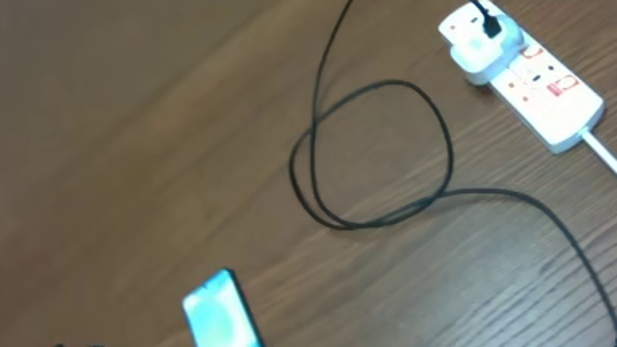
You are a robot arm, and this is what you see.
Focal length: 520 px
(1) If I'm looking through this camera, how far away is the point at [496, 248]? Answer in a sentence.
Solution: It's 48.2 centimeters away.
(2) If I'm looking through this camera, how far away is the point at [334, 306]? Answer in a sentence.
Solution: It's 54.2 centimeters away.
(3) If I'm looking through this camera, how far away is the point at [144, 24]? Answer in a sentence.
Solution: It's 75.1 centimeters away.
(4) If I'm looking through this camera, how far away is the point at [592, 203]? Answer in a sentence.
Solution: It's 45.4 centimeters away.
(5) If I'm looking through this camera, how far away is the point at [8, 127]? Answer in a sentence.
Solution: It's 79.3 centimeters away.
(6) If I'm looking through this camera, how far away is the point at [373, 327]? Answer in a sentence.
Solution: It's 51.2 centimeters away.
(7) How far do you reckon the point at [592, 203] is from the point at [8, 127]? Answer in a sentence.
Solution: It's about 78.0 centimeters.
